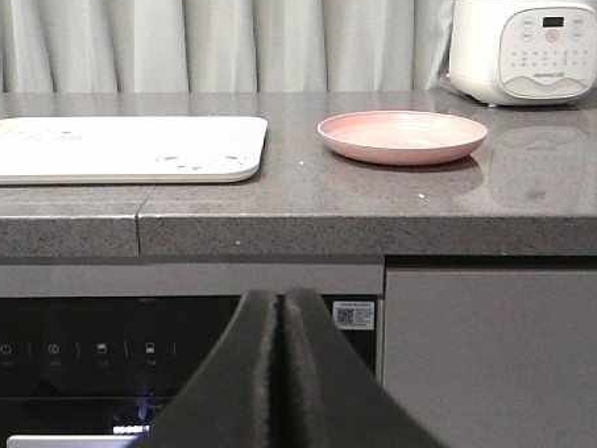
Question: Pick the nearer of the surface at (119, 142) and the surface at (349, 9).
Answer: the surface at (119, 142)

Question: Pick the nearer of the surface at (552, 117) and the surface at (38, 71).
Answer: the surface at (552, 117)

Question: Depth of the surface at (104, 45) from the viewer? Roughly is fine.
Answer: about 1142 millimetres

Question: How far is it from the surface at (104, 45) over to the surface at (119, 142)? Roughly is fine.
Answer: about 424 millimetres

